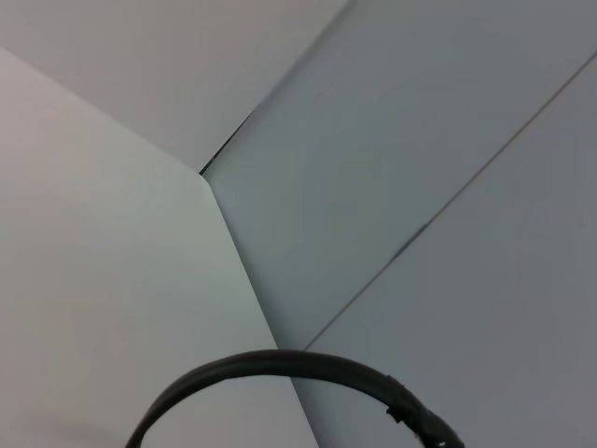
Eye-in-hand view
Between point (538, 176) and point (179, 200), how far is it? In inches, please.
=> Close to 17.2 in.
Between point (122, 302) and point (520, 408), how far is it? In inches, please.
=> Close to 12.4 in.
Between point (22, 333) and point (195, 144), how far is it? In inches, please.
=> Close to 20.4 in.
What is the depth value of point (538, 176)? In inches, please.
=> 19.1 in.
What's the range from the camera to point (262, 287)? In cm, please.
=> It's roughly 68.0 cm from the lens.
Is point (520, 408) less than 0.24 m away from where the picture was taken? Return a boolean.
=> false
